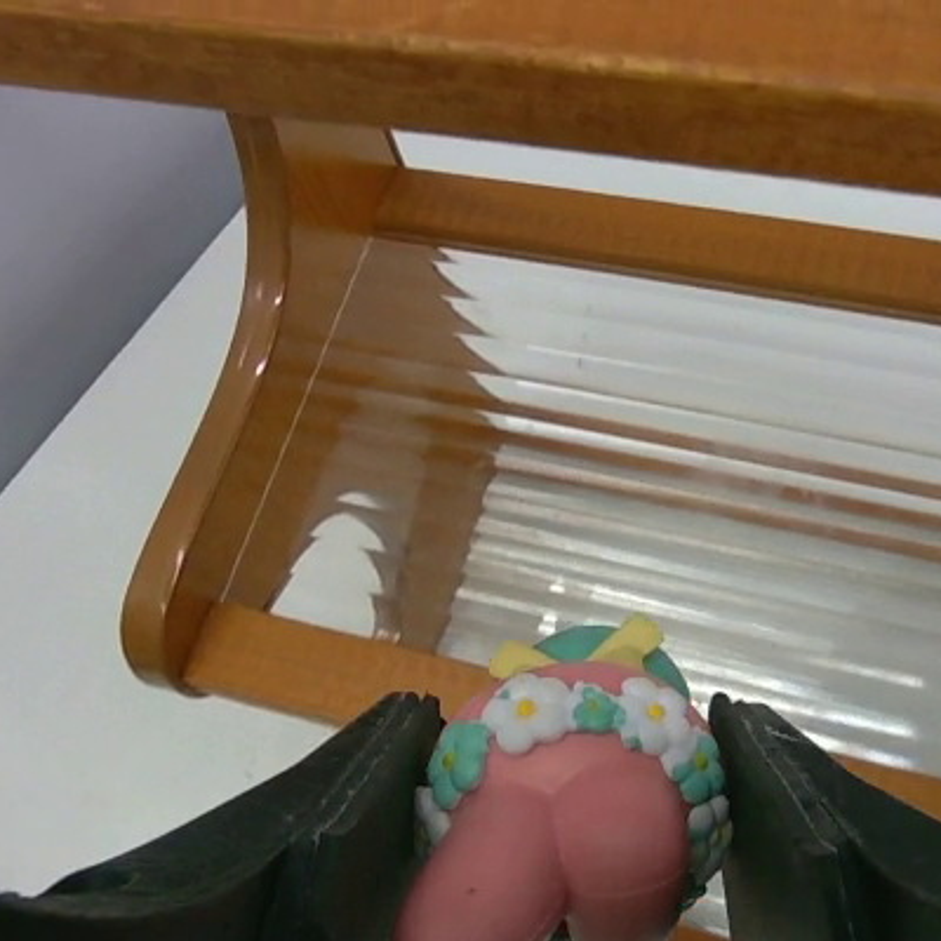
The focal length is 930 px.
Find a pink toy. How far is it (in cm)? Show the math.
Position in the image: (570, 805)
Opposite edges: (428, 847), (719, 762)
Span in the image = sqrt((719 - 428)^2 + (847 - 762)^2) = 303 px
Physical span ≈ 3.9 cm
Distance from the camera = focal length * physical span / span in the image = 930 * 3.9 / 303 = 12.0 cm
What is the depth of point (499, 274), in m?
0.234
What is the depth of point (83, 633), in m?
0.385
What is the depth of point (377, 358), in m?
0.230
